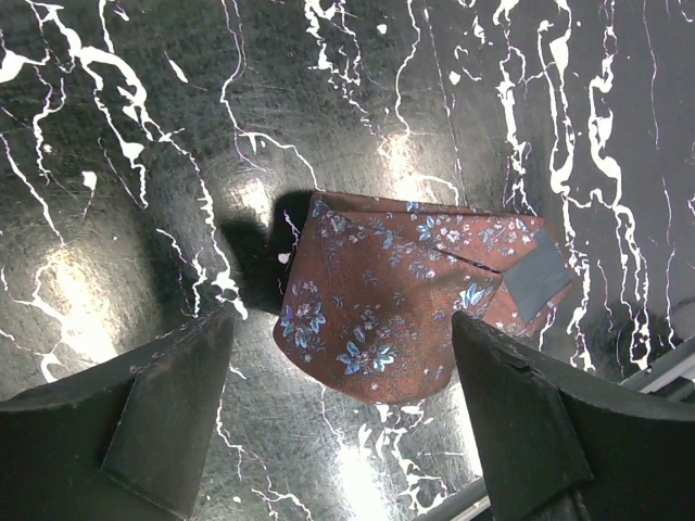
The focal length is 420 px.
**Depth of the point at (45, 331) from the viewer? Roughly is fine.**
18 centimeters

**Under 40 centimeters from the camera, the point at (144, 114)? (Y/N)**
Y

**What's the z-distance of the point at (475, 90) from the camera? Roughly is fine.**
24 centimeters

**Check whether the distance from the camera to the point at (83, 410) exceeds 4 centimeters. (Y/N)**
Y

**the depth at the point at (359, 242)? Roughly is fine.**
17 centimeters

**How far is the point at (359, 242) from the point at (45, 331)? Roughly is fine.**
14 centimeters

